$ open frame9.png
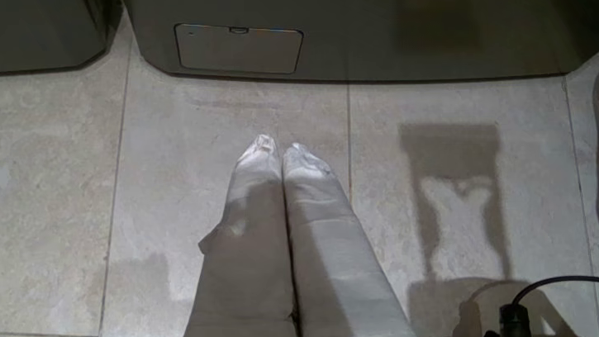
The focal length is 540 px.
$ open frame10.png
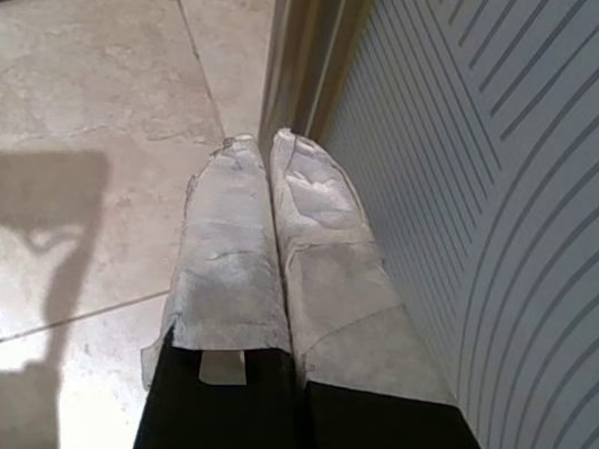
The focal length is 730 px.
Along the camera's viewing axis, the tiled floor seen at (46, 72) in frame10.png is 75.2 centimetres out.
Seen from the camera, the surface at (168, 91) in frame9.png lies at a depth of 78.4 centimetres.
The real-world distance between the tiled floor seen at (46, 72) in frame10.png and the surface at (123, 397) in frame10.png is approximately 35.4 centimetres.
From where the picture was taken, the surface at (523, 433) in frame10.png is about 35.7 centimetres away.
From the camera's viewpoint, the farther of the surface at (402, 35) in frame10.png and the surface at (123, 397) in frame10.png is the surface at (123, 397) in frame10.png.
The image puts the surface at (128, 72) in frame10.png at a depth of 76.2 centimetres.
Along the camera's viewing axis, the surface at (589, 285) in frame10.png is 26.9 centimetres out.
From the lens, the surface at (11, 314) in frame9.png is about 65.3 centimetres away.
